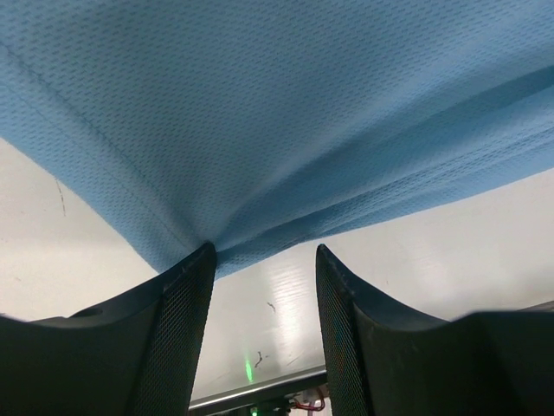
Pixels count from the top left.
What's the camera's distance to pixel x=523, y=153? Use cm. 13.4cm
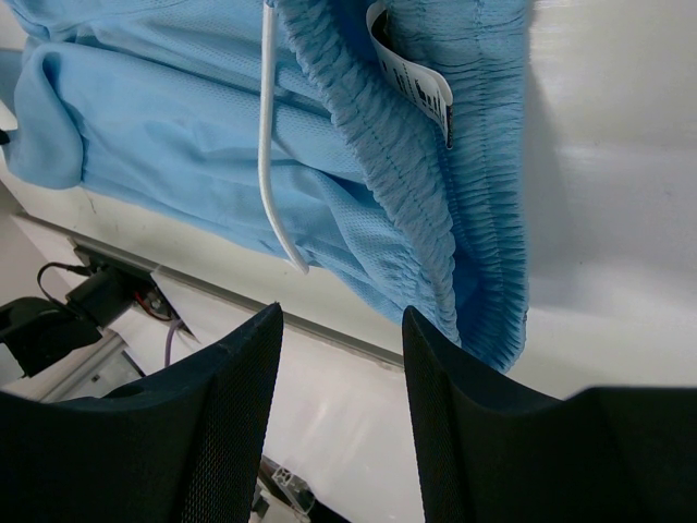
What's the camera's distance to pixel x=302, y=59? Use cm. 13.6cm
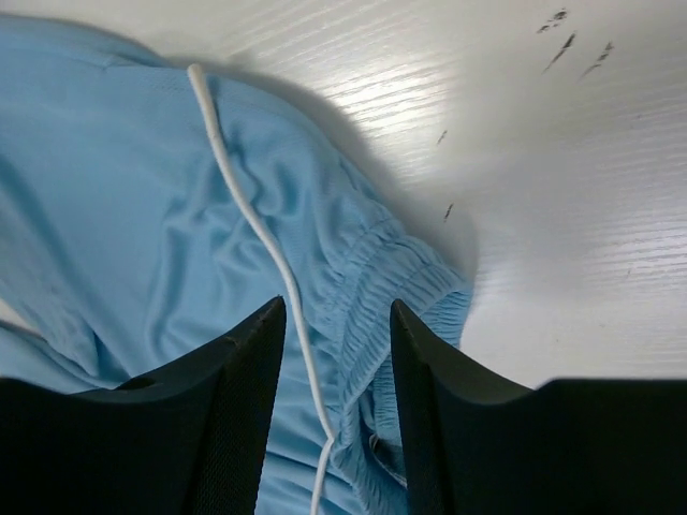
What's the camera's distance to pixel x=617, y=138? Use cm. 16.8cm
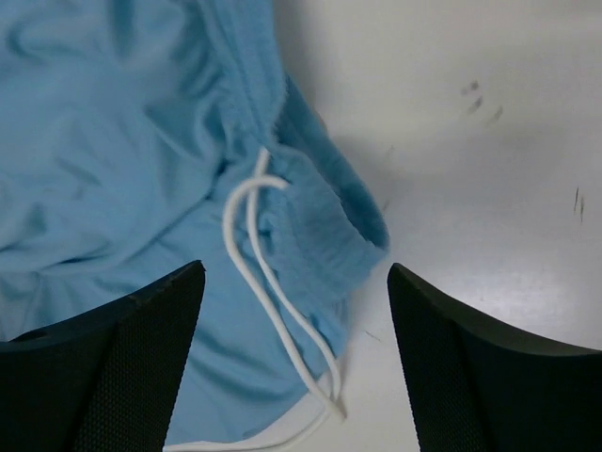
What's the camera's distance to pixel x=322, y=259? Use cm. 20.5cm
